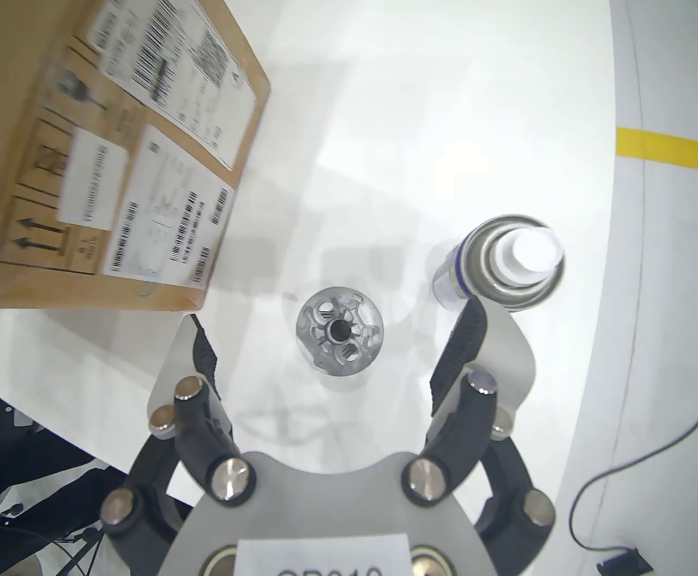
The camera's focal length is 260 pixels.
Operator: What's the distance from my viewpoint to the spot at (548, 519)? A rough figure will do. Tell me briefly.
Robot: The spot at (548, 519) has a depth from the camera of 6 centimeters.
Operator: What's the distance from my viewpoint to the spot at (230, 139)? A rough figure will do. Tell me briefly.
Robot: The spot at (230, 139) has a depth from the camera of 22 centimeters.
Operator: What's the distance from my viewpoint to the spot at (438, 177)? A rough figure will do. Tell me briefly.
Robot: The spot at (438, 177) has a depth from the camera of 21 centimeters.
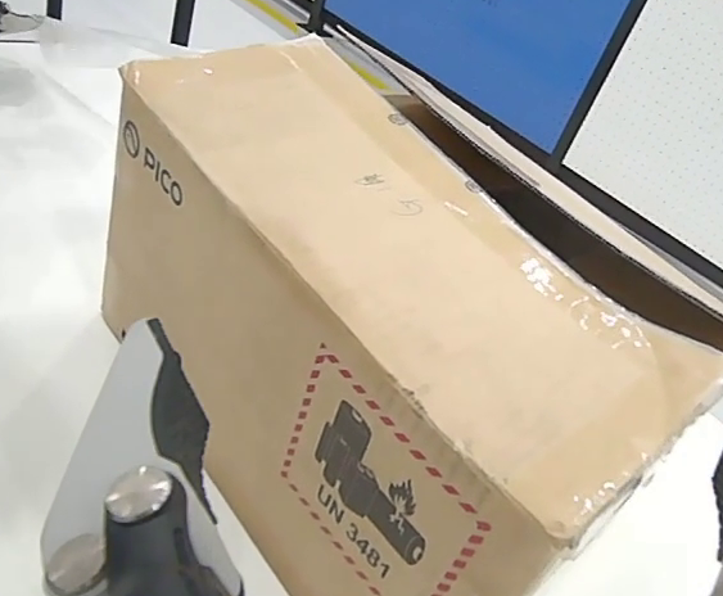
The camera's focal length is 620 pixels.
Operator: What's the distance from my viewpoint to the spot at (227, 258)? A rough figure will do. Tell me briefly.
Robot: The spot at (227, 258) has a depth from the camera of 29 centimeters.
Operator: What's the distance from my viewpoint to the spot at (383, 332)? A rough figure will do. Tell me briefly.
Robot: The spot at (383, 332) has a depth from the camera of 24 centimeters.
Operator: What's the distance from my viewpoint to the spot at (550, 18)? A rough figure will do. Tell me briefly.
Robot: The spot at (550, 18) has a depth from the camera of 239 centimeters.
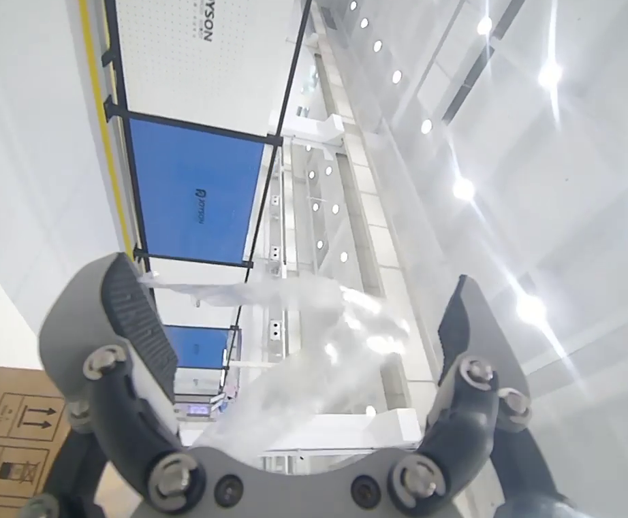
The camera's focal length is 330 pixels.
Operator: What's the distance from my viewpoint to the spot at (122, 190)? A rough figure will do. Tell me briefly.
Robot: The spot at (122, 190) has a depth from the camera of 248 centimeters.
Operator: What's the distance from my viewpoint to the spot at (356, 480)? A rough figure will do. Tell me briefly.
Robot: The spot at (356, 480) has a depth from the camera of 6 centimeters.
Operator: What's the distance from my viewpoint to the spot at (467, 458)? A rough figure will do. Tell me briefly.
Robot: The spot at (467, 458) has a depth from the camera of 7 centimeters.
